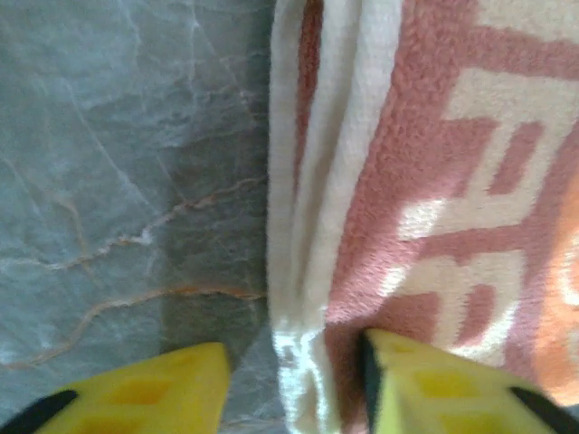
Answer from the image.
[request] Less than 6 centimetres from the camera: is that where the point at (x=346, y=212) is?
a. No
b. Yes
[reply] a
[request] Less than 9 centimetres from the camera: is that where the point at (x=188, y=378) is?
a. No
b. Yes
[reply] b
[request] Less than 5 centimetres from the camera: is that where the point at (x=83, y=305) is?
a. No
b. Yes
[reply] a
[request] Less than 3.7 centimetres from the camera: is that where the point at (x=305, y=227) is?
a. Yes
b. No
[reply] b
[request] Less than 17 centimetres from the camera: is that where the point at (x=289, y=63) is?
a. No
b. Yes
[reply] b
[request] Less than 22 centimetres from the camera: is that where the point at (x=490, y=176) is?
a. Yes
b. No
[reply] a
